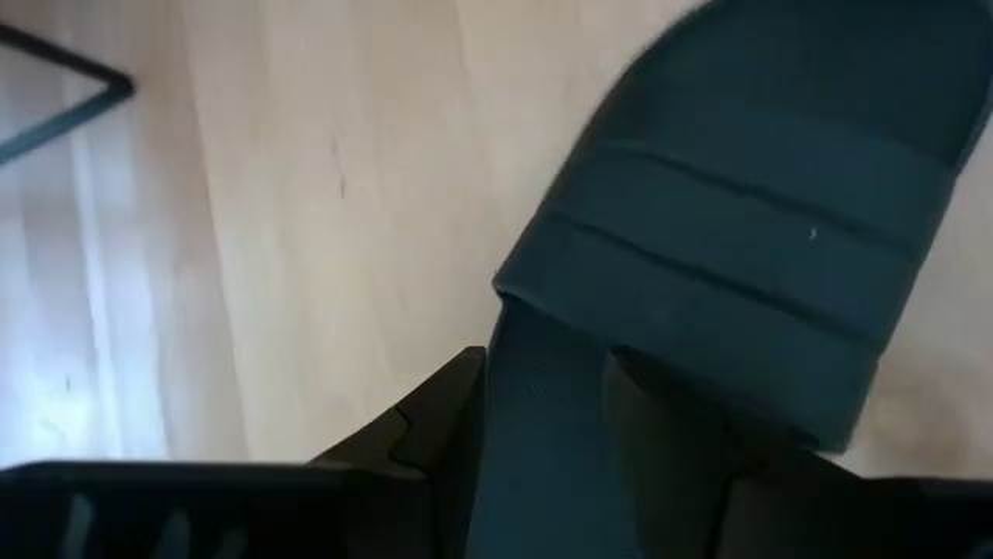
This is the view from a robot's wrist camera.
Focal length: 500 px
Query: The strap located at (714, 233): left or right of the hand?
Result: right
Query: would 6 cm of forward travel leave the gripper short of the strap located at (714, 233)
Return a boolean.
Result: false
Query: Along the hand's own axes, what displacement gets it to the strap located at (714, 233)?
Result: 5.0 cm right; 2.1 cm up; 4.1 cm forward
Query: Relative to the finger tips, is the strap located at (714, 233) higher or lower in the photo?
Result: higher
